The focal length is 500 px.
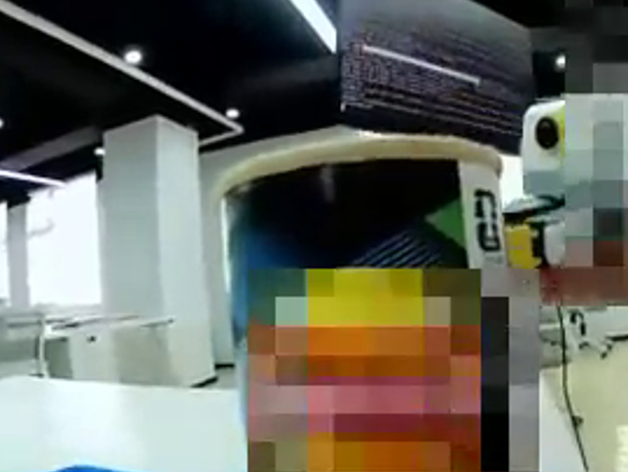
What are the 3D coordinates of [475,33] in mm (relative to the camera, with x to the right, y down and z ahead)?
(350, -463, 1005)

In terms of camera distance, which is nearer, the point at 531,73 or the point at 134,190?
the point at 531,73

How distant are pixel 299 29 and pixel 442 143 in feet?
12.546

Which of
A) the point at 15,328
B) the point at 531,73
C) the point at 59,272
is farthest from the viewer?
the point at 59,272

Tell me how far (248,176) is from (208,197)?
5.376 meters

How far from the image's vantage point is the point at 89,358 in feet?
9.134

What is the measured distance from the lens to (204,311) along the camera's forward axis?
468.7cm

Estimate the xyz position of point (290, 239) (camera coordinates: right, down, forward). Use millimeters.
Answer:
(-5, 1, 96)

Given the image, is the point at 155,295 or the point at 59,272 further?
the point at 59,272

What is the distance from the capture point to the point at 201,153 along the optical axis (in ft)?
18.013

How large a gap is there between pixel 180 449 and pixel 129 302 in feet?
13.468

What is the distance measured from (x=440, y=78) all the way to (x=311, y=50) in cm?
320.7

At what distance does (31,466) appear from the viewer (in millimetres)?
454

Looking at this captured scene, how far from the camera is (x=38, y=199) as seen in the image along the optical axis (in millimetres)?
5571

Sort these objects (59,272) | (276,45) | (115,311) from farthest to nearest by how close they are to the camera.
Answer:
(59,272), (115,311), (276,45)

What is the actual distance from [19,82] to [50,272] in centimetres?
251.4

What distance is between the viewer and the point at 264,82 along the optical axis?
437.6 centimetres

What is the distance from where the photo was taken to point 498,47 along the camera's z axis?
1048 millimetres

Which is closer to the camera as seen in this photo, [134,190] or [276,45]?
[276,45]

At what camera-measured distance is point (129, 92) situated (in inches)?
164.59

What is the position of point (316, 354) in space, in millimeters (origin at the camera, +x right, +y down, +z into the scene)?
(0, 22, 91)

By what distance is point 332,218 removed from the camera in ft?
0.310
